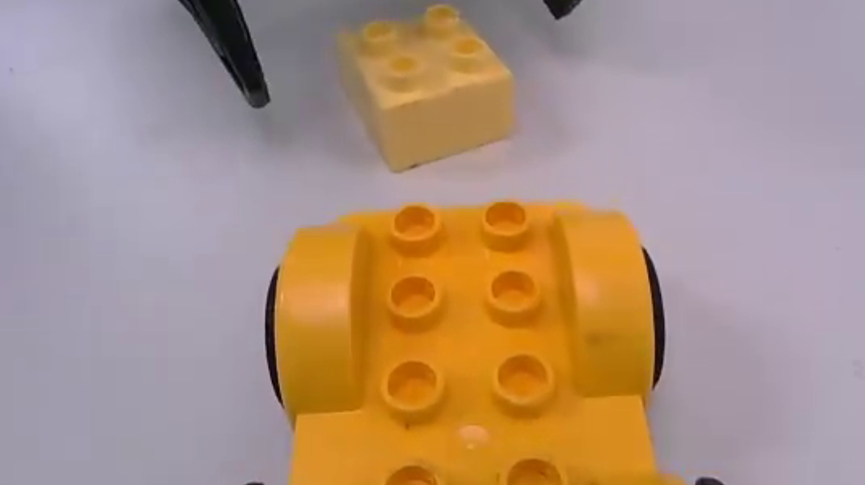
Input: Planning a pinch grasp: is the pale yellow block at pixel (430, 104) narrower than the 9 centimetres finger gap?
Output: yes
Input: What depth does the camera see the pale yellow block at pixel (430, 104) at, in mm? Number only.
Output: 144
